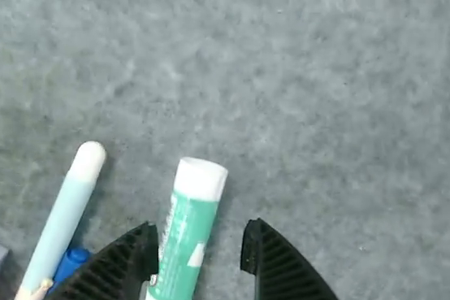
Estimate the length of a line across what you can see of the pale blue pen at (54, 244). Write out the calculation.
True span ≈ 1.1 cm
Edges: (40, 238), (66, 249)
Span in pixels = √((66 - 40)² + (249 - 238)²) = 28 px
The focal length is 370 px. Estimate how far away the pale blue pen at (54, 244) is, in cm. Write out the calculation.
Distance = focal length · true span / span in pixels = 370 · 1.1 / 28 = 14.5 cm
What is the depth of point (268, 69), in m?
0.14
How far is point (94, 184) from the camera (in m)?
0.15
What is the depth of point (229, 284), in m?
0.17
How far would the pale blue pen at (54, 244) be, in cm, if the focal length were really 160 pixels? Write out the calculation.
Distance = focal length · true span / span in pixels = 160 · 1.1 / 28 = 6.3 cm
